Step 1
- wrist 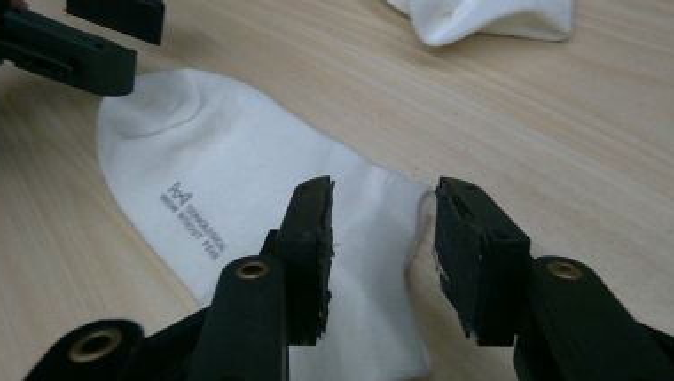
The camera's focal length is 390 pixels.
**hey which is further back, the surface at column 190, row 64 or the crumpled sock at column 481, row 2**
the surface at column 190, row 64

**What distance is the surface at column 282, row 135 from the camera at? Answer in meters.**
0.169 metres

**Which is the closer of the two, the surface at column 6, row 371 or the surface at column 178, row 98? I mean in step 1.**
the surface at column 6, row 371

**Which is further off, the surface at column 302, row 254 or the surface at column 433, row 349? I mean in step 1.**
the surface at column 433, row 349

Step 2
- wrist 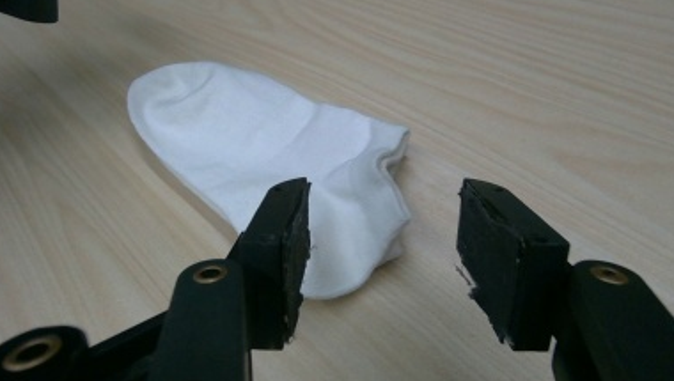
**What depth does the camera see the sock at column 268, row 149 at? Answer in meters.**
0.198 metres

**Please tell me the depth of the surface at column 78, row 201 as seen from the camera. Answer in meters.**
0.213 metres

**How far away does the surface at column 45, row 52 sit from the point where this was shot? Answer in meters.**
0.305 metres

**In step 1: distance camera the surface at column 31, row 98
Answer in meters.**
0.225 metres

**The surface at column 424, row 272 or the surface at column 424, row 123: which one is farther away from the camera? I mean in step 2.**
the surface at column 424, row 123

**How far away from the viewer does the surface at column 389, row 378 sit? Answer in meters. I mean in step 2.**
0.139 metres

